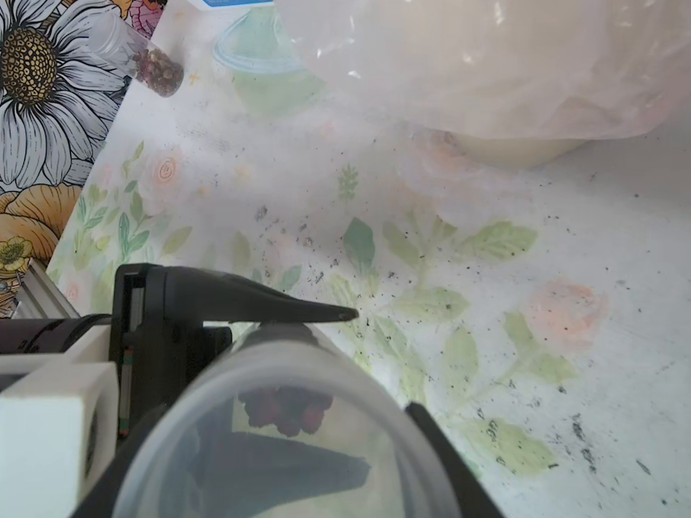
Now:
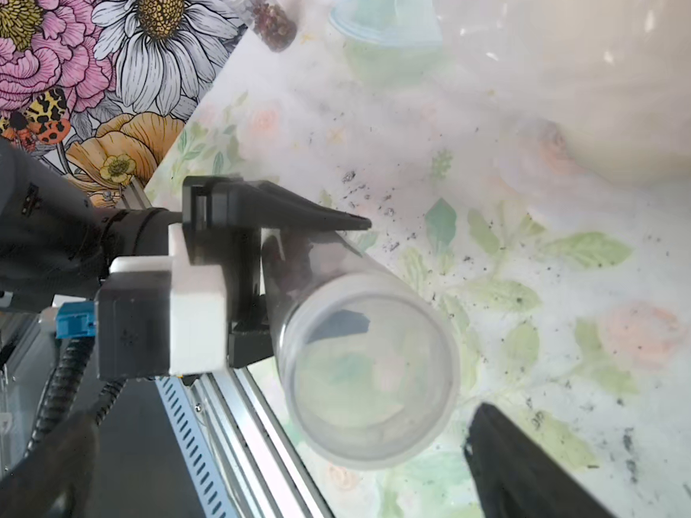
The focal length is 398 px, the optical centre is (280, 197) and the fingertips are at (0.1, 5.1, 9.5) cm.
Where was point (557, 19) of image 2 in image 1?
[407, 24]
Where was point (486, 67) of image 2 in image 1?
[353, 86]
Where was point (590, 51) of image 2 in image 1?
[448, 54]
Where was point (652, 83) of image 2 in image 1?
[516, 77]
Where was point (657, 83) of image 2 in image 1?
[520, 77]
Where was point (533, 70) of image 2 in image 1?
[399, 83]
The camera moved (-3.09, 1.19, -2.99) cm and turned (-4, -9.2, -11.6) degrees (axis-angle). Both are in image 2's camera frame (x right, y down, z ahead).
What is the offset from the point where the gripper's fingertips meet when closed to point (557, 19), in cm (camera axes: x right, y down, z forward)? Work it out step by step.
Match in image 1: (407, 24)
Lens distortion: small, but non-square pixels can throw off triangulation
Depth ≈ 14.7 cm
Right of the camera ≈ 10.3 cm
Down from the camera ≈ -6.2 cm
From the fingertips = (right, down, depth) - fingertips = (10.3, -6.2, 14.7) - (0.1, 5.1, 9.5) = (10.2, -11.3, 5.2) cm
Is that point where the fingertips would close? no
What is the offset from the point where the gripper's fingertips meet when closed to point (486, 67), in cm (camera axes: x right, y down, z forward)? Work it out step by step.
Match in image 1: (353, 86)
Lens distortion: small
With the camera's turn undone = (353, 86) rotated by (4, 9.2, 11.6) degrees = (449, 74)
Shift in x = 449 - 486 = -37 px
Pixels from centre = 449 - 280 = 169 px
Depth = (focal length × move right - pixels from centre × move ahead) / shift = (398 × (-3.09) - 169 × (-2.99)) / (-37) = (-1229.82 - (-505.31)) / (-37) = -724.51 / (-37) = 19.6 cm
Right of the camera ≈ 10.2 cm
Down from the camera ≈ -6.0 cm
From the fingertips = (right, down, depth) - fingertips = (10.2, -6.0, 19.6) - (0.1, 5.1, 9.5) = (10.1, -11.1, 10.1) cm
Is that point where the fingertips would close? no
